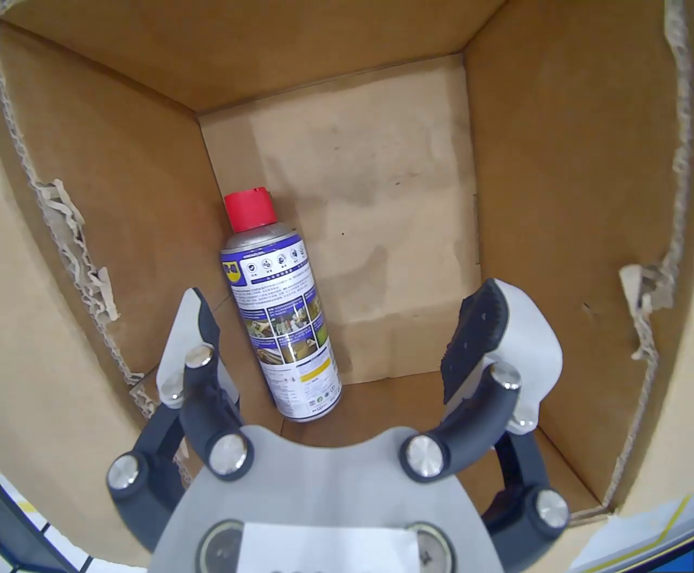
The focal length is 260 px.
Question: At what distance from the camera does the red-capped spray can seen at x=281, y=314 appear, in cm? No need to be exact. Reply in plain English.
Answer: The distance between the lens and the red-capped spray can seen at x=281, y=314 is 19 centimeters.

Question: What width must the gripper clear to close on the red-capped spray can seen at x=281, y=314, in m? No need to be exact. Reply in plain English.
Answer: In reality, the red-capped spray can seen at x=281, y=314 is 0.06 meters wide.

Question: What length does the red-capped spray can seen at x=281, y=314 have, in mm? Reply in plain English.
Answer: In real life, the red-capped spray can seen at x=281, y=314 is about 193 millimeters long.

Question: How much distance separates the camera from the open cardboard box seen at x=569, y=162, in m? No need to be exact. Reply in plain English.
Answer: In camera coordinates, the open cardboard box seen at x=569, y=162 has a depth of 0.12 meters.

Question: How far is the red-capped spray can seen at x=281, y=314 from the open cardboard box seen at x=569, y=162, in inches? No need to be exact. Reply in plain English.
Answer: The Euclidean distance from the red-capped spray can seen at x=281, y=314 to the open cardboard box seen at x=569, y=162 measures 8 inches.

